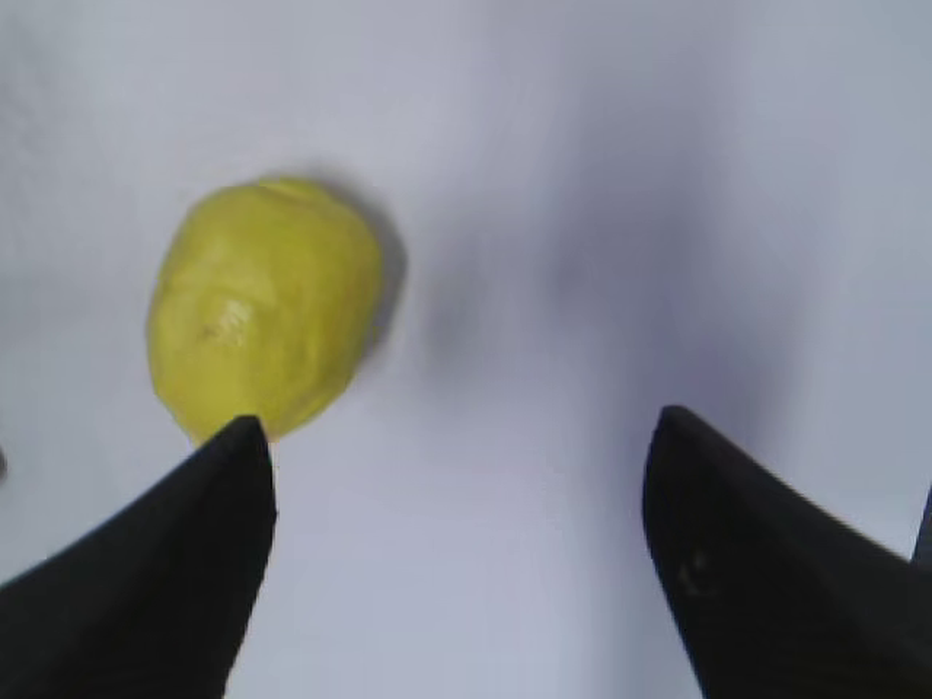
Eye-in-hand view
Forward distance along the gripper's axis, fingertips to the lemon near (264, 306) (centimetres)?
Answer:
approx. 6 centimetres
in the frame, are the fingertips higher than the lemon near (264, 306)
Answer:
no
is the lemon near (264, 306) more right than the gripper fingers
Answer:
no
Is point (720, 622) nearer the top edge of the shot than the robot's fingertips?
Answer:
no
